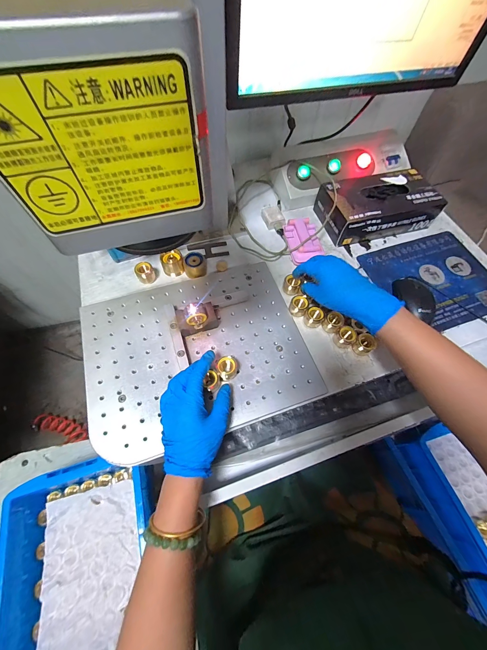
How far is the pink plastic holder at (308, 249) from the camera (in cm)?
52.5
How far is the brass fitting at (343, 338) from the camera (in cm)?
43.1
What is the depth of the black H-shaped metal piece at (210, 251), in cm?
52.1
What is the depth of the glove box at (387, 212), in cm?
54.7
